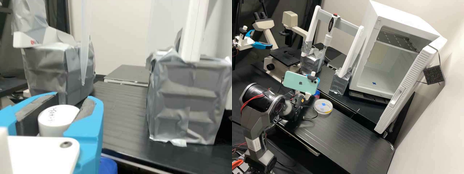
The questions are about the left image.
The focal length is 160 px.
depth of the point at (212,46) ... 0.248 meters.
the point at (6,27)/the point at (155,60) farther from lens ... The point at (6,27).
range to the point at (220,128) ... 0.246 meters.
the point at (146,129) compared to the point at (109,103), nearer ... The point at (146,129).
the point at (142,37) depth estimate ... 1.002 meters.
